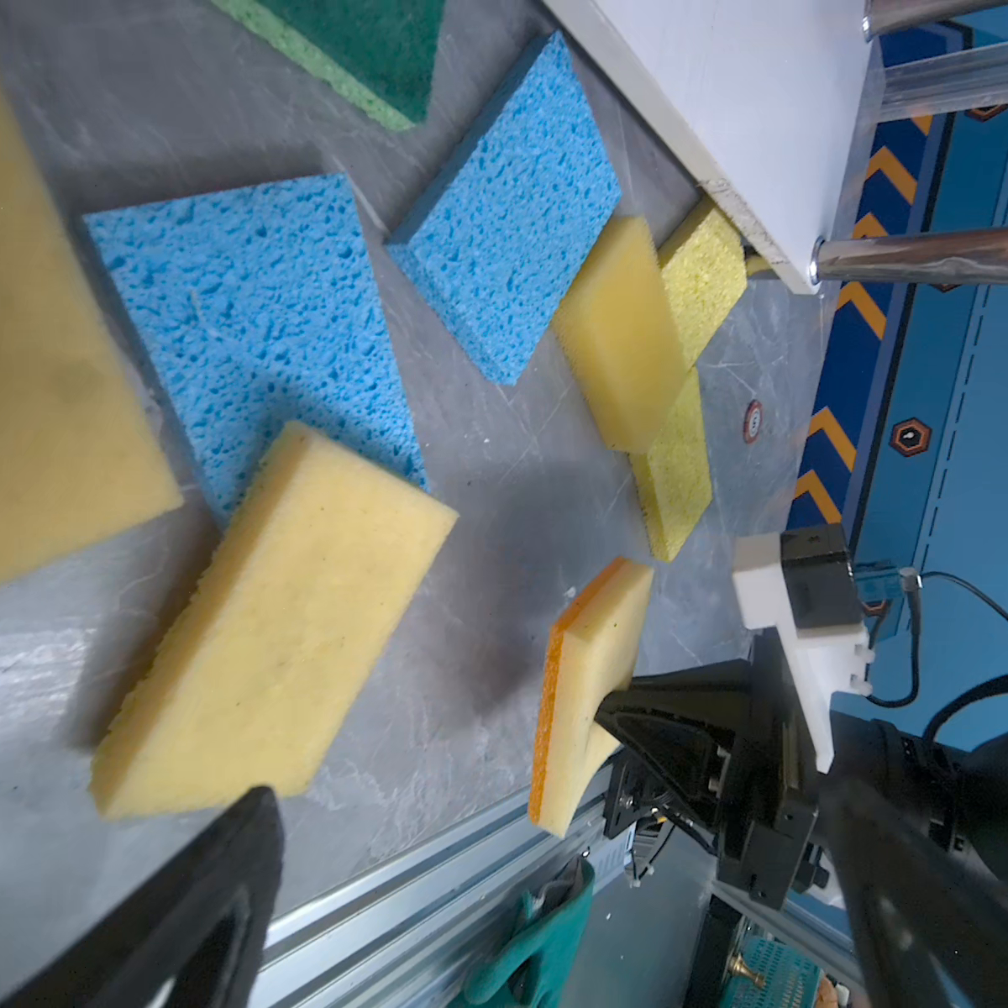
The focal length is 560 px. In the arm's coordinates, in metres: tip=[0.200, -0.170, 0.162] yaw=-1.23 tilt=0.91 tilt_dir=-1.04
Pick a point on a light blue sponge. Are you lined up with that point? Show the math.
Light blue sponge: at (491, 243)
Spot straight below the gripper: (231, 598)
Gap right in the picture: about 0.126 m
Gap up in the picture: about 0.097 m
Picture right, in the arm's axes = (cos(yaw), sin(yaw)) = (cos(-1.23), sin(-1.23)) = (0.334, -0.942)
Picture up, in the arm's axes = (-sin(yaw), cos(yaw)) = (0.942, 0.334)
Move = gap right * picture right + gap up * picture up = 0.126 * (0.334, -0.942) + 0.097 * (0.942, 0.334) = (0.133, -0.086) m
Target = tip + move = (0.200, -0.170) + (0.133, -0.086) = (0.333, -0.256) m
Distance to move = sqrt(0.133^2 + (-0.086)^2) = 0.158 m
Lined up (within 0.02 m)? 0.158 >= 0.02, so no
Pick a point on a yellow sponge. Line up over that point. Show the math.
Yellow sponge: at (234, 711)
Spot straight below the gripper: (231, 598)
Gap right in the picture: about -0.003 m
Gap up in the picture: about -0.037 m
Picture right, in the arm's axes = (cos(yaw), sin(yaw)) = (cos(-1.23), sin(-1.23)) = (0.334, -0.942)
Picture up, in the arm's axes = (-sin(yaw), cos(yaw)) = (0.942, 0.334)
Move = gap right * picture right + gap up * picture up = -0.003 * (0.334, -0.942) + (-0.037) * (0.942, 0.334) = (-0.036, -0.010) m
Target = tip + move = (0.200, -0.170) + (-0.036, -0.010) = (0.164, -0.180) m
Distance to move = sqrt((-0.036)^2 + (-0.010)^2) = 0.037 m
Already lined up (within 0.02 m)? 0.037 >= 0.02, so no
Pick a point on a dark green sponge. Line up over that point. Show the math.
Dark green sponge: at (363, 44)
Spot straight below the gripper: (231, 598)
Gap right in the picture: about 0.068 m
Gap up in the picture: about 0.147 m
Picture right, in the arm's axes = (cos(yaw), sin(yaw)) = (cos(-1.23), sin(-1.23)) = (0.334, -0.942)
Picture up, in the arm's axes = (-sin(yaw), cos(yaw)) = (0.942, 0.334)
Move = gap right * picture right + gap up * picture up = 0.068 * (0.334, -0.942) + 0.147 * (0.942, 0.334) = (0.161, -0.015) m
Target = tip + move = (0.200, -0.170) + (0.161, -0.015) = (0.361, -0.185) m
Distance to move = sqrt(0.161^2 + (-0.015)^2) = 0.162 m
Already lined up (within 0.02 m)? 0.162 >= 0.02, so no
